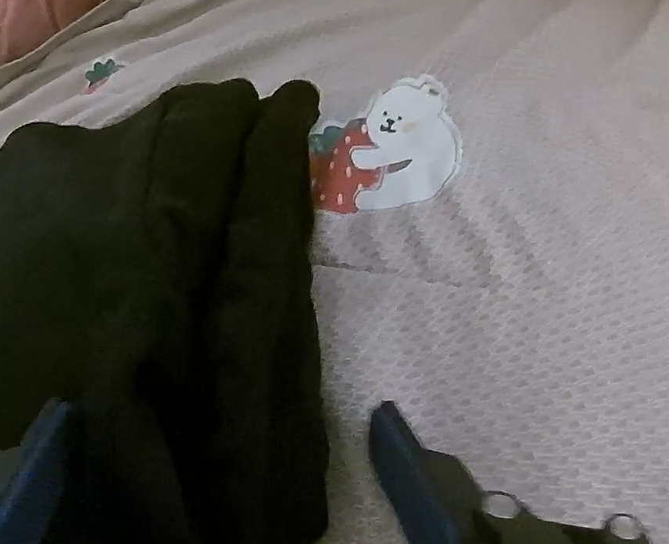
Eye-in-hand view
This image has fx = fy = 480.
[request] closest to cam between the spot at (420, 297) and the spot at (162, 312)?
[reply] The spot at (162, 312)
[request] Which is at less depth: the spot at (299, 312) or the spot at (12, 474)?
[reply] The spot at (12, 474)
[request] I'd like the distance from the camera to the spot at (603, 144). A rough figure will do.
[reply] 18 cm
